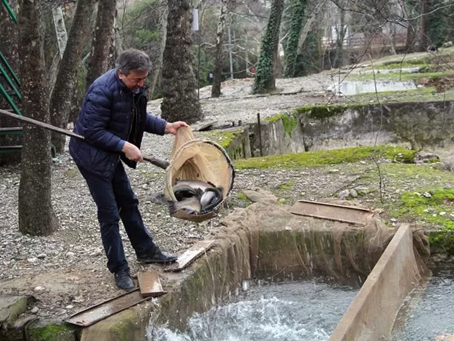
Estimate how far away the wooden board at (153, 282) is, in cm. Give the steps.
Edge pixels: (148, 270), (153, 296)
Real size ≈ 21.1 cm
Size in pixels = √((153 - 148)² + (296 - 270)²) = 26 px
Focal length ≈ 580 px
Depth = focal length · real size / size in pixels = 580 · 21.1 / 26 = 470.7 cm
